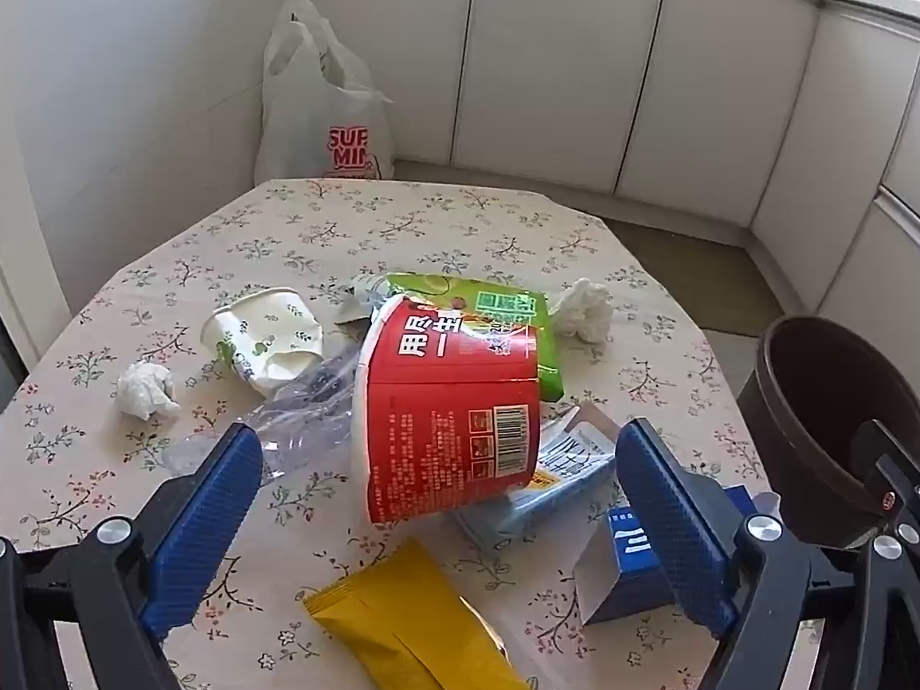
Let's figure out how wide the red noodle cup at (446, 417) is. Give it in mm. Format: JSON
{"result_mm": 86}
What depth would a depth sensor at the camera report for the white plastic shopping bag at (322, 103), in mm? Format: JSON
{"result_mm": 866}
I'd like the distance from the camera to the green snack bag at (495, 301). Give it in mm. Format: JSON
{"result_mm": 387}
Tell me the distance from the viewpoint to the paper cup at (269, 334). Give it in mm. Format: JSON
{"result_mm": 349}
